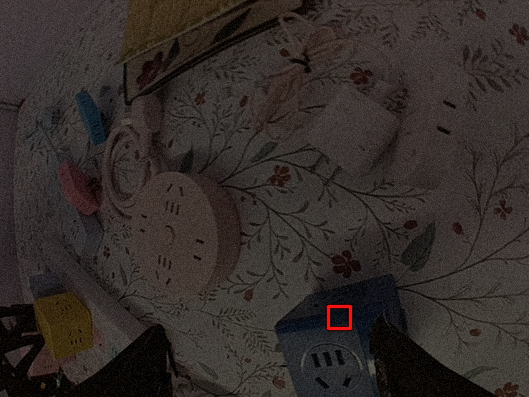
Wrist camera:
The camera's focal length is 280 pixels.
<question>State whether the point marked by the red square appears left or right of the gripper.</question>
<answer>right</answer>
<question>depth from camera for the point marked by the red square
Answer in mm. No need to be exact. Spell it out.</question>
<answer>one hundred twenty millimetres</answer>
